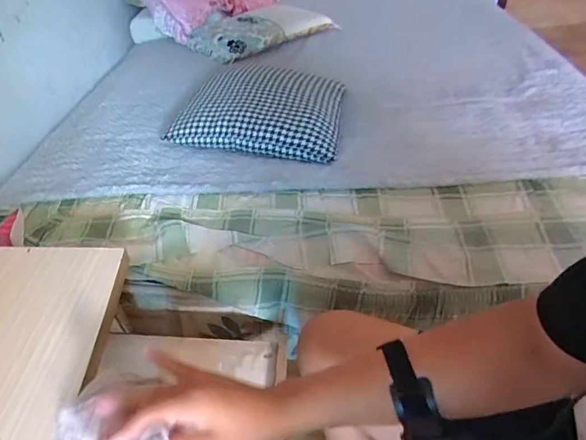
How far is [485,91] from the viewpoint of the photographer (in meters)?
1.153

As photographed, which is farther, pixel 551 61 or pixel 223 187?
pixel 551 61

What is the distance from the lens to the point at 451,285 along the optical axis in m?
0.688

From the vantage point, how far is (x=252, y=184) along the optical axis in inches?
32.58

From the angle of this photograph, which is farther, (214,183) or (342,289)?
(214,183)

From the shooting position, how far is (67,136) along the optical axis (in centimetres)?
104.2

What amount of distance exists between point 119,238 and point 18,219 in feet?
0.869

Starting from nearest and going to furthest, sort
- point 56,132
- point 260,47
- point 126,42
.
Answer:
point 56,132
point 260,47
point 126,42

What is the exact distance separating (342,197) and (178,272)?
13.93 inches

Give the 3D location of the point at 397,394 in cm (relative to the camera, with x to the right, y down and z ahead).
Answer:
(9.4, 15.9, 37.0)

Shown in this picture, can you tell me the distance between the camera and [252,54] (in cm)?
143.3

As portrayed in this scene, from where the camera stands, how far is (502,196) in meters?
0.804

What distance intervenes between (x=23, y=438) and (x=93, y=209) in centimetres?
47.5

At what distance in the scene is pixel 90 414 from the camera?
353mm

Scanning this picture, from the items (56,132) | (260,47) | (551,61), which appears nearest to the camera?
(56,132)

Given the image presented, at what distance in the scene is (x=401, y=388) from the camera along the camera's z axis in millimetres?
371

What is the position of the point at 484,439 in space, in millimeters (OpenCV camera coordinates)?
(193, 222, 418)

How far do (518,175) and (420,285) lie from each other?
0.342 metres

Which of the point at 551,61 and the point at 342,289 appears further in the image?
the point at 551,61

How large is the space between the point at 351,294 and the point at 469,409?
33.8 cm

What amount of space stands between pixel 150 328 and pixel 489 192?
0.728 metres

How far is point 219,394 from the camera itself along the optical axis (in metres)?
0.363

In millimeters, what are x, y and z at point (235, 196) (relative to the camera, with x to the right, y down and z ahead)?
(-120, -48, 812)
